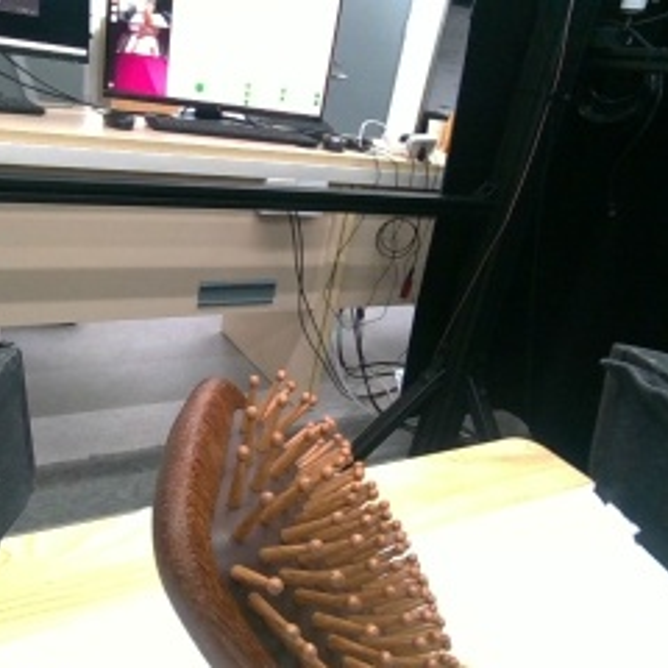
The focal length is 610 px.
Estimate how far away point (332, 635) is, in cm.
12.5
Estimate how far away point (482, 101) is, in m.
1.237
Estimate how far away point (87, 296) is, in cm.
137.8
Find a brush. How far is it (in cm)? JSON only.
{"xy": [296, 583], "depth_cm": 12.2}
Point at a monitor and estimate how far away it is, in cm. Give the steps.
Position in the image: (212, 57)
Endpoints: (104, 59), (329, 59)
Size in the image = 329 - 104 = 225 px
Real size ≈ 61.5 cm
Distance from the camera = focal length * real size / size in the image = 610 * 61.5 / 225 = 166.7 cm
